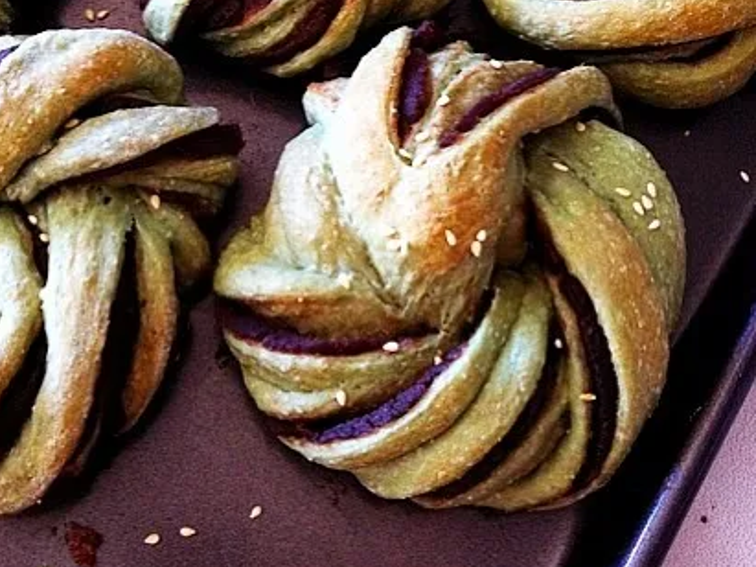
**Please estimate how far the baked bread swirl at (458, 280) lies from point (127, 328). Roughly is fine.**
0.07 meters

**Find the distance between point (495, 297) and point (622, 361). Roughly is fine.**
0.03 meters

**Say the depth of point (127, 328). Roughly is fine.**
0.43 meters

**How far is point (622, 361) from me, looking through this camera? Roughly is fine.**
0.42 meters

**What's the camera's distance to the baked bread swirl at (458, 280)? Roughly is fine.**
0.42 meters

**Checking: how far is point (127, 359) from my camera right now? Roughly is fine.**
0.43 meters

**What is the depth value of point (495, 297)? Roughly is fine.**
0.43 meters

